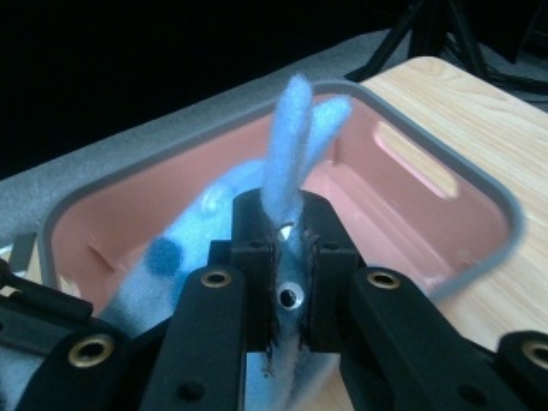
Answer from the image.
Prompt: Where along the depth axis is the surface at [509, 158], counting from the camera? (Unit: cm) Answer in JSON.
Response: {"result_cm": 35.8}

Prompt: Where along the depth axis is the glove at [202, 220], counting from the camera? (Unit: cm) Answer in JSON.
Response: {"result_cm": 10.1}

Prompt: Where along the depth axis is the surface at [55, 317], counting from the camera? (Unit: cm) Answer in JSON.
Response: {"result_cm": 9.9}

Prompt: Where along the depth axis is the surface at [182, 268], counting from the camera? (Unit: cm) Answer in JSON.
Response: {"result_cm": 9.5}

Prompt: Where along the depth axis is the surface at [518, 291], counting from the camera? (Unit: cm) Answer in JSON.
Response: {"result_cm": 27.9}

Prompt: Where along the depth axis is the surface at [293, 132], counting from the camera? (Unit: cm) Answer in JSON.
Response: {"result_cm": 8.6}

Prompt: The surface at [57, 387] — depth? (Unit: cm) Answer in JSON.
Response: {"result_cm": 4.8}

